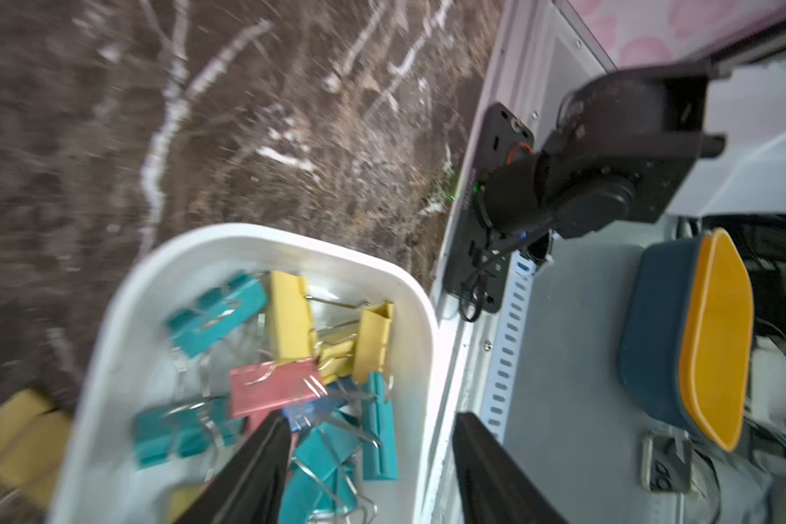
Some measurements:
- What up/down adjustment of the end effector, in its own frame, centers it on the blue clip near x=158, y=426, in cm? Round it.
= down by 5
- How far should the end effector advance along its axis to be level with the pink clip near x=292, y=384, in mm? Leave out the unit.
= 59
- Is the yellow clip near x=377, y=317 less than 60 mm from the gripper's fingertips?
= no
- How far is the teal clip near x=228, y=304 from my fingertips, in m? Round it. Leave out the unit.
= 0.11
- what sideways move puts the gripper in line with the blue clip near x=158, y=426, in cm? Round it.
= left by 11
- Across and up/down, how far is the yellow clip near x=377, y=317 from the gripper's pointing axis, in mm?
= right by 3, down by 31
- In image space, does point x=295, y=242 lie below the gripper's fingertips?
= no
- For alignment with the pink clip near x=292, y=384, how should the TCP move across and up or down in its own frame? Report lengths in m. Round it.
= left by 0.05, down by 0.05
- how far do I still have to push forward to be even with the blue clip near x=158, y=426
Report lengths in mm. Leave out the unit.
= 38
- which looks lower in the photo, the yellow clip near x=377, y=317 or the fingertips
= the fingertips
